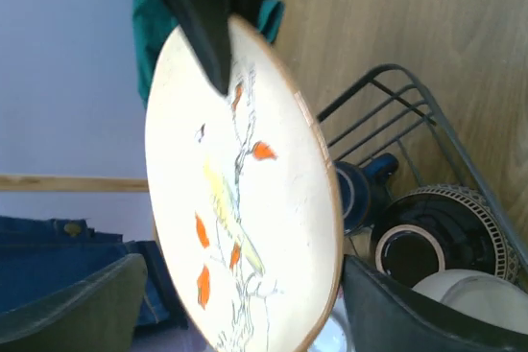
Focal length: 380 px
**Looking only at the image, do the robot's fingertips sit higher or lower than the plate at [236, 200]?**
lower

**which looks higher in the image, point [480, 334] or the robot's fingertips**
the robot's fingertips

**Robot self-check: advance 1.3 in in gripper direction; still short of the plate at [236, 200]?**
yep

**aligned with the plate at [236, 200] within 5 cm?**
yep

